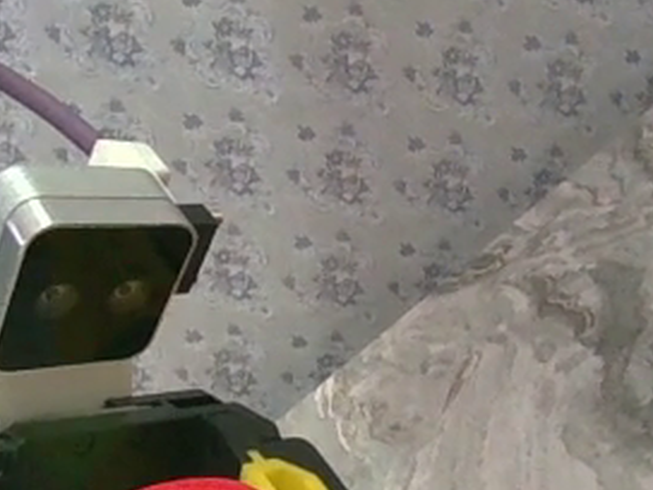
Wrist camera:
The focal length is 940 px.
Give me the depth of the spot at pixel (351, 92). 28.1 inches
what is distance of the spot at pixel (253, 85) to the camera 27.4 inches
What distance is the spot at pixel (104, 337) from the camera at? 8.6 inches
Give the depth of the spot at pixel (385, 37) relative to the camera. 27.8 inches
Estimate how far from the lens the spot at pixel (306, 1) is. 27.0 inches
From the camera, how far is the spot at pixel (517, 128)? 29.6 inches
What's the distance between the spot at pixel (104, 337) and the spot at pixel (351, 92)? 20.5 inches
